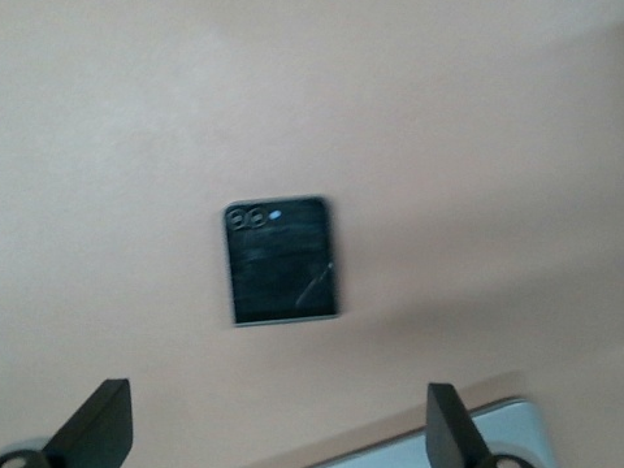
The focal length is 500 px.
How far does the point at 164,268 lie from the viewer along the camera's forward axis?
1.143ft

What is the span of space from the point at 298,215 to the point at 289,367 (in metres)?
0.107

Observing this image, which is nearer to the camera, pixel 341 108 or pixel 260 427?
pixel 341 108

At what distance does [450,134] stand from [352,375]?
0.179 meters

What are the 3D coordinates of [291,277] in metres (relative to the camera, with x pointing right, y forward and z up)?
(-0.014, 0.347, -0.030)

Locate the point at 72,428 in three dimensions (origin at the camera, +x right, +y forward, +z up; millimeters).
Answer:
(-58, 123, -47)

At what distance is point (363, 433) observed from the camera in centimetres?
36.2

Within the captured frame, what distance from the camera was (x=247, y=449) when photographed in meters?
0.364

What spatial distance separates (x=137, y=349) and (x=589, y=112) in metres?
0.350

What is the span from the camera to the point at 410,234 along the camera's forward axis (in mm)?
344

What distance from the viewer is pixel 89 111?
0.335m

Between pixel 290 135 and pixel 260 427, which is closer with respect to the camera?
pixel 290 135

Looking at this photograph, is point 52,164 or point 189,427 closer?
point 52,164

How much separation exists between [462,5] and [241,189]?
19.1cm

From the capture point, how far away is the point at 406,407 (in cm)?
36.0

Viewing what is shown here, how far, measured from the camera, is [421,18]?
32.5cm

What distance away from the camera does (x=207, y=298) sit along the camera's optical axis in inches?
13.81

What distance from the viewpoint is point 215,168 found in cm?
33.9

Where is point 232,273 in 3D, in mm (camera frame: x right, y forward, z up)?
(-55, 347, -27)

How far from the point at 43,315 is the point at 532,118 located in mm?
362

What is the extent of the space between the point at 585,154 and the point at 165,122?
28.5 centimetres
